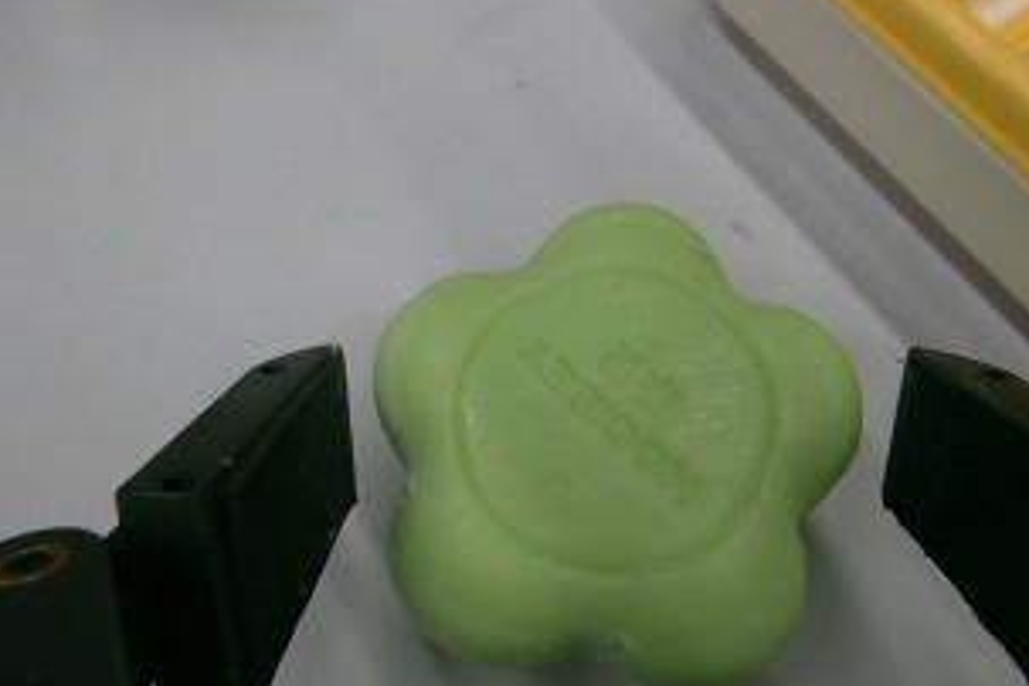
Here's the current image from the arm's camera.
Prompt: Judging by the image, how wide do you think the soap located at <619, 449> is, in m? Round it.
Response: 0.06 m

